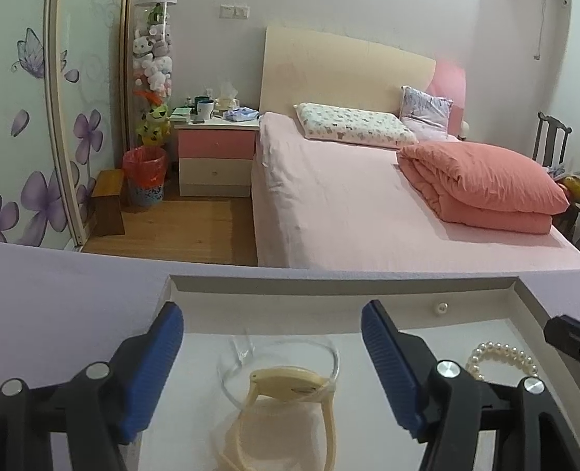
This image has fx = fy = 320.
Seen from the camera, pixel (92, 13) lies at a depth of 106.5 cm.
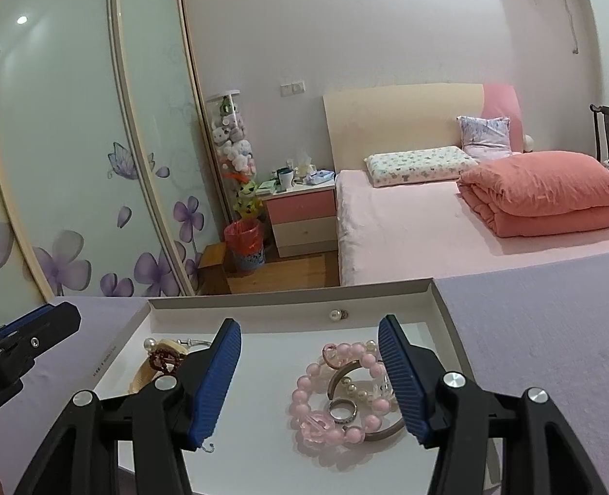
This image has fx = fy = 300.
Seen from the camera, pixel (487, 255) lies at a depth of 87.8 cm.
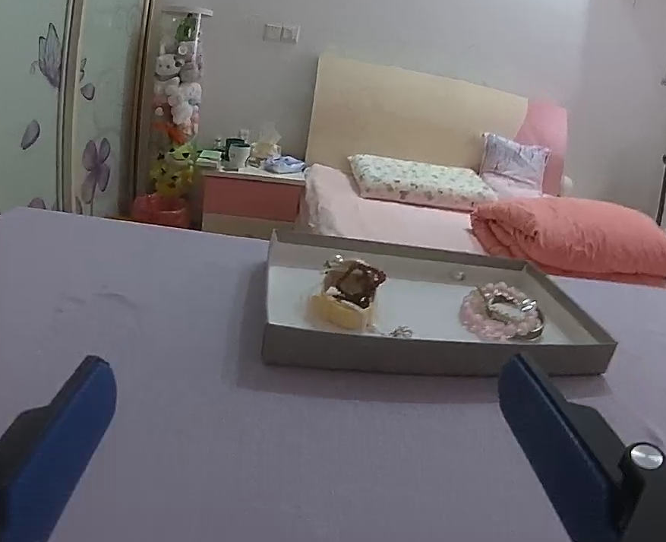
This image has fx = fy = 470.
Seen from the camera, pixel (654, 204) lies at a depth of 274.6 cm.
